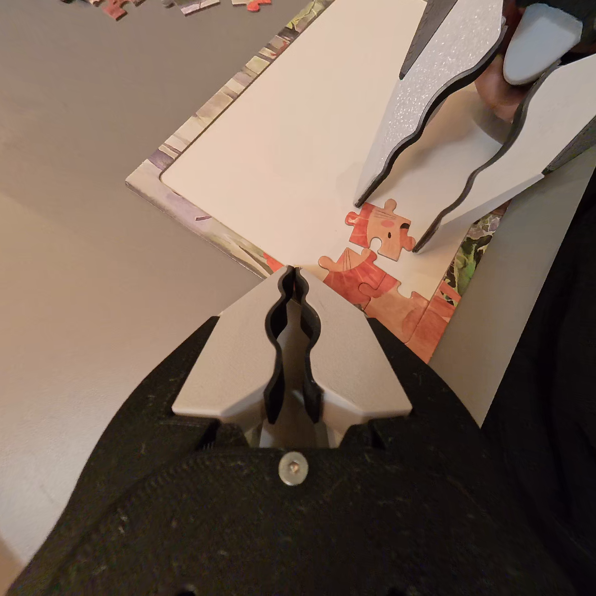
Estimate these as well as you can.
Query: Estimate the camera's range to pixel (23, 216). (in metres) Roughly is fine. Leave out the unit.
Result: 0.15
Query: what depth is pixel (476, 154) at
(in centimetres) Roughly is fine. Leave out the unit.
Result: 19
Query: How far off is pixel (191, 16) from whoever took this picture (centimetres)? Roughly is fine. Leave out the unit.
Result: 19
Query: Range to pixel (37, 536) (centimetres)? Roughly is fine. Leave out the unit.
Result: 12
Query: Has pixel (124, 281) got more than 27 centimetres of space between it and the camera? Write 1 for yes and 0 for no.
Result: 0
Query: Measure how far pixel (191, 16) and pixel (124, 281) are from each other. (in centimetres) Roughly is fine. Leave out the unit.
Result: 22
